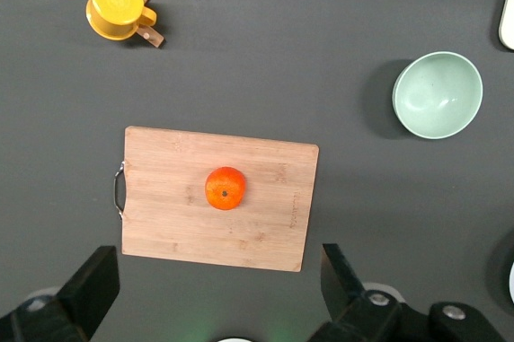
### If the wrist turned the camera toward the cutting board seen at (171, 222), would it be turning left or right?
A) right
B) left
B)

### If a list named the orange seen at (225, 188) as the bulky one and the cutting board seen at (171, 222) as the compact one, would the list contain an error?
A) yes
B) no
A)

### If a gripper can open just wide enough to grasp the cutting board seen at (171, 222), can it open wide enough to grasp the orange seen at (225, 188)?
A) no
B) yes
B)

